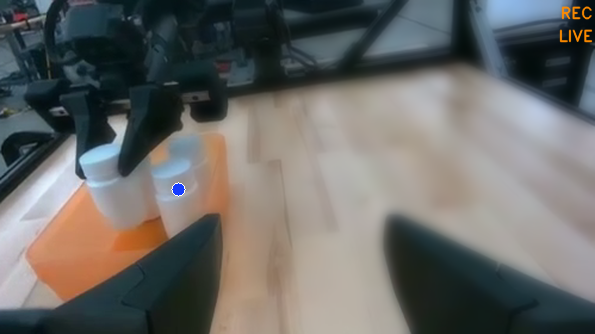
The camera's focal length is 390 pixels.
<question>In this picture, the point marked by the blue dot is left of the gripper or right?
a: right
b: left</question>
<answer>b: left</answer>
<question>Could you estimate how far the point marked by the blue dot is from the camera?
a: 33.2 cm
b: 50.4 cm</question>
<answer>a: 33.2 cm</answer>
